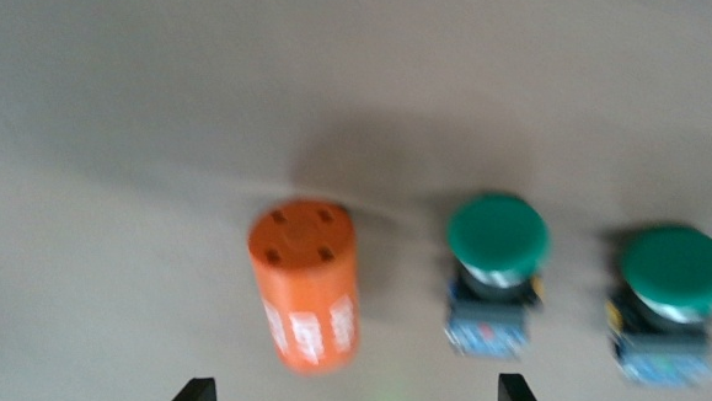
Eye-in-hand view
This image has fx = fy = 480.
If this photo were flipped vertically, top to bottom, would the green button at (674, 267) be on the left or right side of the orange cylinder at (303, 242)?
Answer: right
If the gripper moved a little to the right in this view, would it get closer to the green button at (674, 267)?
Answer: yes
